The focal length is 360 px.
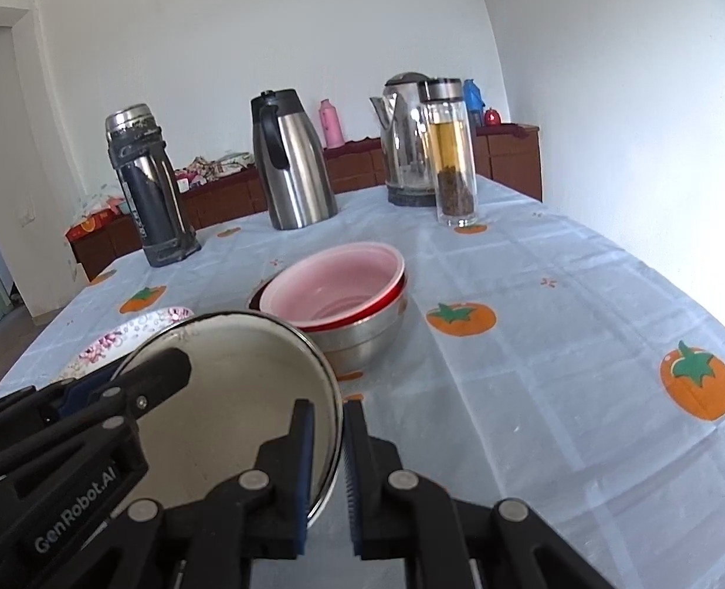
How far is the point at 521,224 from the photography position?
48.5cm

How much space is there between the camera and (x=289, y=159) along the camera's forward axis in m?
0.56

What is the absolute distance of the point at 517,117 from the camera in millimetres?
2329

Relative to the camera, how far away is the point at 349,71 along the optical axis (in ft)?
7.30

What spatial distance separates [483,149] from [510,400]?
2.34m

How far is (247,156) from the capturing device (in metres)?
2.34

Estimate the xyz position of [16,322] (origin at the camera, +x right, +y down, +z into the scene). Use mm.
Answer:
(-4543, 265, 3098)

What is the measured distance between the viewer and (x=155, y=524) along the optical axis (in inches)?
2.10

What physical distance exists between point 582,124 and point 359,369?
2.15m

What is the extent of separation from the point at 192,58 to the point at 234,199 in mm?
1210

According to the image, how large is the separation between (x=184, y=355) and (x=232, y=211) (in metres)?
2.31

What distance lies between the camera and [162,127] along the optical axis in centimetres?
224.8

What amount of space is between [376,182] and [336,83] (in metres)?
0.82

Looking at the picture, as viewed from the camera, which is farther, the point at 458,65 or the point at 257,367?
the point at 458,65

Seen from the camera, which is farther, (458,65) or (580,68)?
(458,65)

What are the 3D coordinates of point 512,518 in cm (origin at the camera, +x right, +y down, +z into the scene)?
(3.3, 4.6, 6.1)

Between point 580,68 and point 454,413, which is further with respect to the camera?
point 580,68

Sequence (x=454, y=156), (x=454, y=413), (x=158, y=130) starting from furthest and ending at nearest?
(x=158, y=130), (x=454, y=156), (x=454, y=413)

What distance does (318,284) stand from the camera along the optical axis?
321 mm

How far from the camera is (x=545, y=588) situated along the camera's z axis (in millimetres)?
41

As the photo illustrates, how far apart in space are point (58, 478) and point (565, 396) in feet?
0.87

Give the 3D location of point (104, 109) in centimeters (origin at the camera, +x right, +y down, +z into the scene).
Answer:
(-202.4, -156.9, 207.6)

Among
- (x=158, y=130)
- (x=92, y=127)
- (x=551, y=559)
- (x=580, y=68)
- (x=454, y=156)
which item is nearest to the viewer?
(x=551, y=559)
